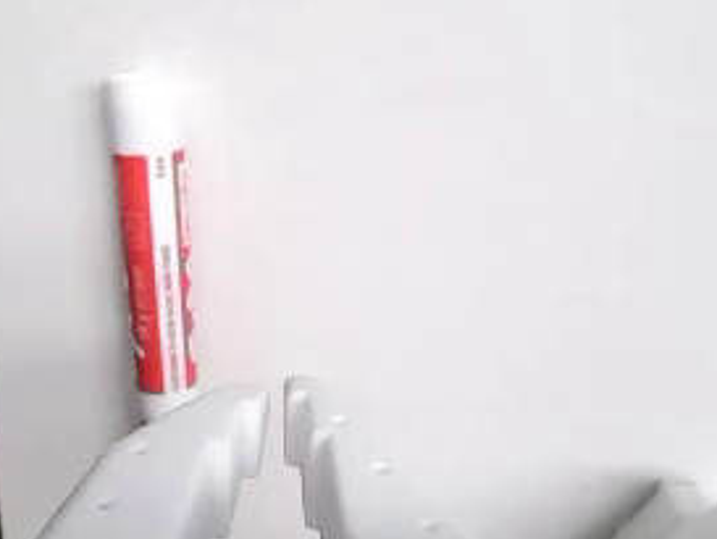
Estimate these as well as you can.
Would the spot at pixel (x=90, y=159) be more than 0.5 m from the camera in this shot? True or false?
false
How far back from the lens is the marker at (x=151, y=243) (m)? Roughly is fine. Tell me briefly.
Looking through the camera, the marker at (x=151, y=243) is about 0.21 m away.
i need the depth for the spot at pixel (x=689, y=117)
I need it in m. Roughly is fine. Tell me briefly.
The depth of the spot at pixel (x=689, y=117) is 0.22 m.
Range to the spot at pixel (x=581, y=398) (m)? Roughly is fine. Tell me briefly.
The camera is separated from the spot at pixel (x=581, y=398) by 0.24 m.
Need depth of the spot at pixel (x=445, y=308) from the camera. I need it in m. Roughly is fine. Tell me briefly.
Along the camera's viewing axis, the spot at pixel (x=445, y=308) is 0.23 m out.
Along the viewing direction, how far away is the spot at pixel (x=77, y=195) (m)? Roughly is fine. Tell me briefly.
In camera coordinates, the spot at pixel (x=77, y=195) has a depth of 0.22 m.
